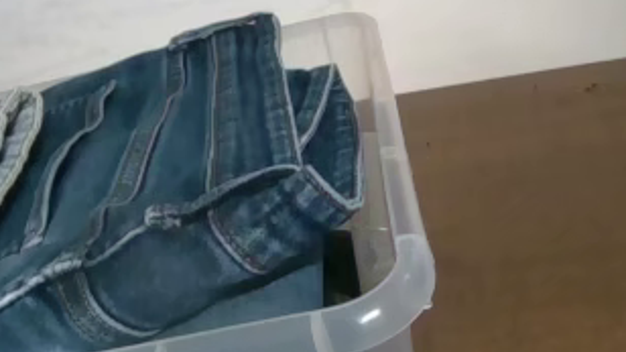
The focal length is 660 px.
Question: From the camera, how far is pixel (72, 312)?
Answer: 9.1 inches

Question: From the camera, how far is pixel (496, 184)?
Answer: 18.1 inches

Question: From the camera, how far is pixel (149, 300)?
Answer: 9.2 inches

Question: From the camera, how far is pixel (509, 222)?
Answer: 16.5 inches

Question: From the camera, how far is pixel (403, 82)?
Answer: 24.8 inches

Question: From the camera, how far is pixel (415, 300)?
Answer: 6.9 inches

